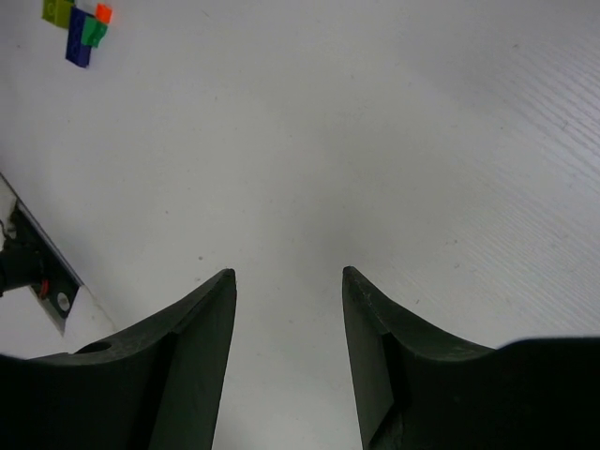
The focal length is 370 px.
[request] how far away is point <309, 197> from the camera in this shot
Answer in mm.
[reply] 335
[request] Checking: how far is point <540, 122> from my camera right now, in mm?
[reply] 240
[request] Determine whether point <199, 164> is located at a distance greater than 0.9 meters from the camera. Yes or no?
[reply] no
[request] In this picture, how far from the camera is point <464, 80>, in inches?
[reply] 10.2
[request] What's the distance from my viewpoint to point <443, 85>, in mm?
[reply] 265
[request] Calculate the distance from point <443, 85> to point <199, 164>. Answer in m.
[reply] 0.252
